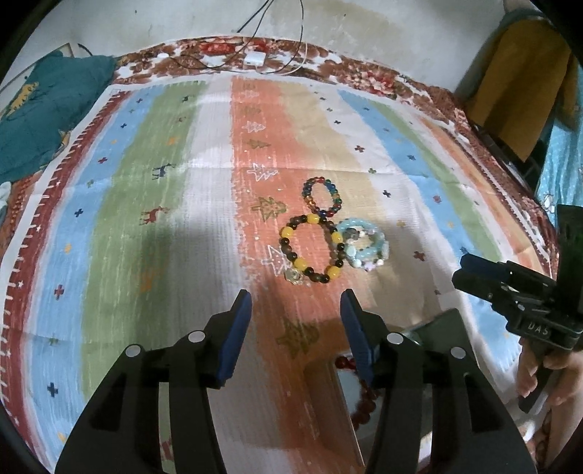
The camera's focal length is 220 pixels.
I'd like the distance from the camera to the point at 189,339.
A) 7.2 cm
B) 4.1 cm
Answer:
A
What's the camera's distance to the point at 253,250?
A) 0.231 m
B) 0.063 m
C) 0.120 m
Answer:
A
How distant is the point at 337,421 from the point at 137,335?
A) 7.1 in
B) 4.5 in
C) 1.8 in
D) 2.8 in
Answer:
A
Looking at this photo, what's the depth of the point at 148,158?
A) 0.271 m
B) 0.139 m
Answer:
A
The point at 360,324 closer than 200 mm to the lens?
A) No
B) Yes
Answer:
B
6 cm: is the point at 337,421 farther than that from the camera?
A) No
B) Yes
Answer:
B
